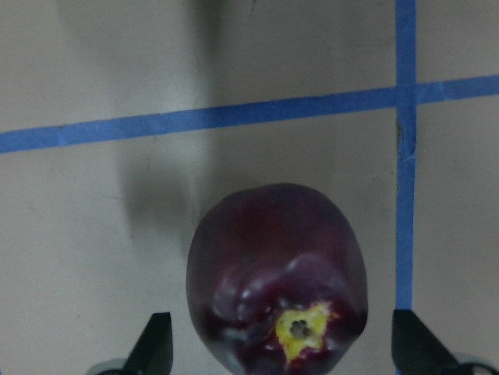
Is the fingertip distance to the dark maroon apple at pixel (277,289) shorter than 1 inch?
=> No
